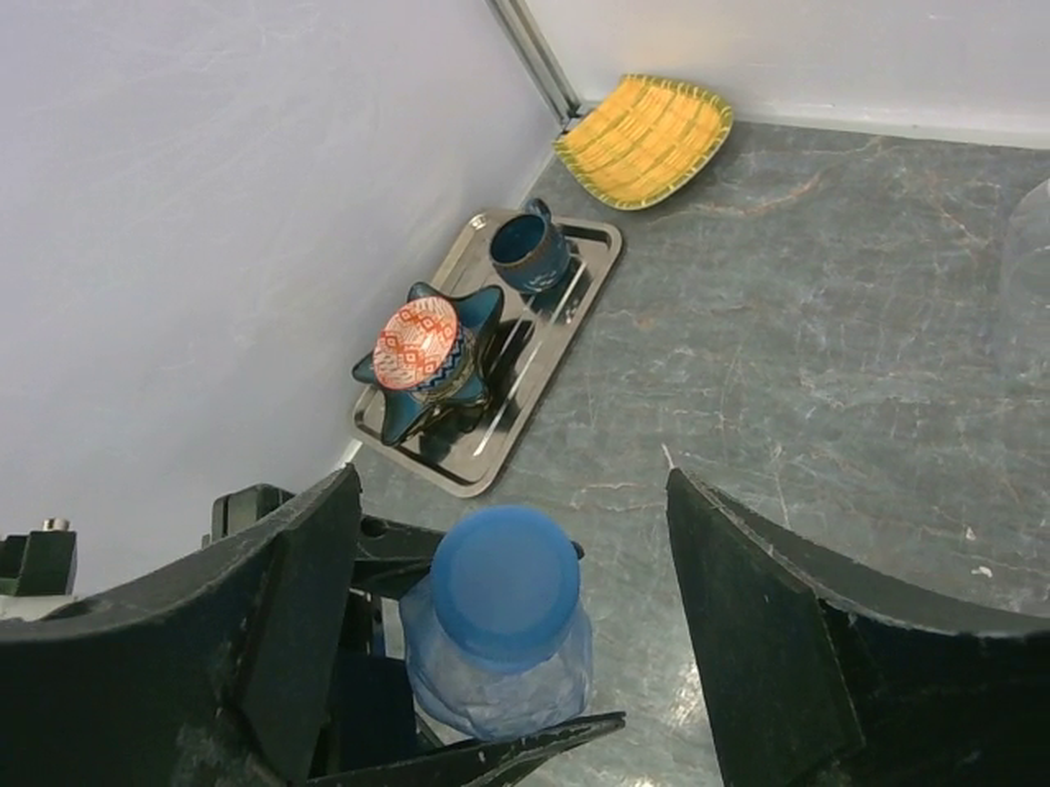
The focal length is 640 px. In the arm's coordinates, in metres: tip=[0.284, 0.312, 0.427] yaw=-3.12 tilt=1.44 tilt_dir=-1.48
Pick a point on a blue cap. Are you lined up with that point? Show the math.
Blue cap: pixel (504, 573)
Going straight down, the gripper lands at: (800, 688)
Gap right in the image: about -0.004 m
Gap up in the image: about -0.019 m (measured in the arm's xy plane; from this camera angle, the point appears above the landing spot)
Image right, in the arm's axes = (cos(yaw), sin(yaw)) = (cos(-3.12), sin(-3.12)) = (-1.000, -0.022)
Image up, in the arm's axes = (-sin(yaw), cos(yaw)) = (0.022, -1.000)
Move = gap right * image right + gap up * image up = -0.004 * (-1.000, -0.022) + (-0.019) * (0.022, -1.000) = (0.004, 0.019) m
Target = tip + move = (0.284, 0.312) + (0.004, 0.019) = (0.288, 0.331) m
Distance to move = sqrt(0.004^2 + 0.019^2) = 0.019 m
Lined up (within 0.02 m)? 0.019 < 0.02, so yes
